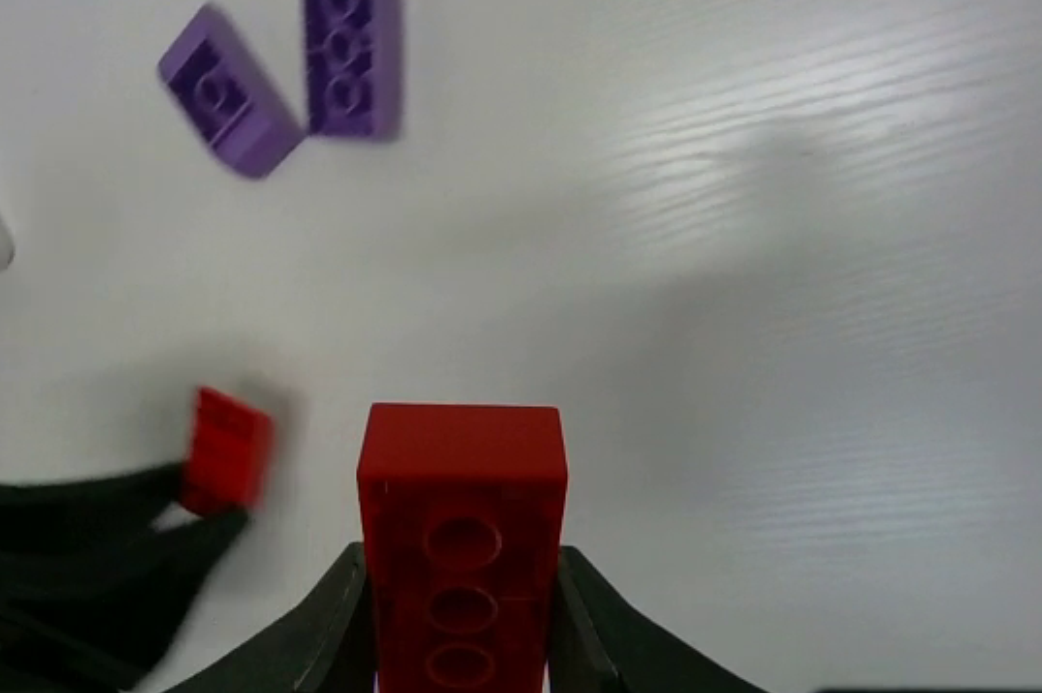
**Question:** Tap the glossy red rectangular brick seen at (461, 486) on its right side, camera view. Does the glossy red rectangular brick seen at (461, 486) end up farther or closer, relative to the curved purple plastic brick seen at (214, 76)?
**Answer:** closer

**Question:** Would the curved purple plastic brick seen at (214, 76) sit on the left once the photo is rotated through 180 degrees?
**Answer:** no

**Question:** Is it false that the glossy red rectangular brick seen at (461, 486) is closer to the camera than the curved purple plastic brick seen at (214, 76)?
**Answer:** no

**Question:** If a grayscale depth render shows close things white and distant things black, which would be whiter, the curved purple plastic brick seen at (214, 76) or the glossy red rectangular brick seen at (461, 486)?
**Answer:** the glossy red rectangular brick

